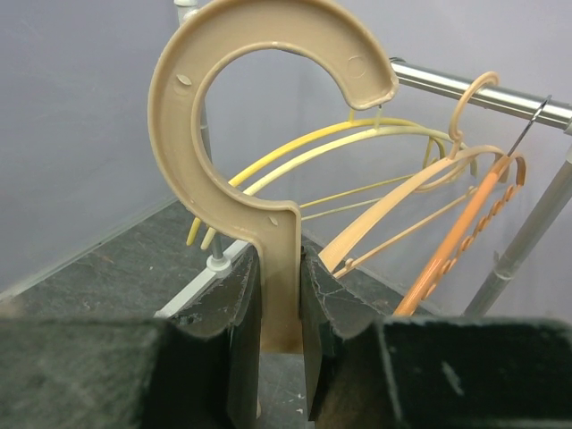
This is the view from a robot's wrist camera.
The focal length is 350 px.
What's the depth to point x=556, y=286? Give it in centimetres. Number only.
59.1
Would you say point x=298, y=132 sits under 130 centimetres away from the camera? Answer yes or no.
Yes.
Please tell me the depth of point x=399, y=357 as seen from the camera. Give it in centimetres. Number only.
3.2
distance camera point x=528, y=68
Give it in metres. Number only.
0.466
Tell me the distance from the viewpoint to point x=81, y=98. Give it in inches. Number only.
29.0
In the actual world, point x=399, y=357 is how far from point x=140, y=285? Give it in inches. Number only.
32.5
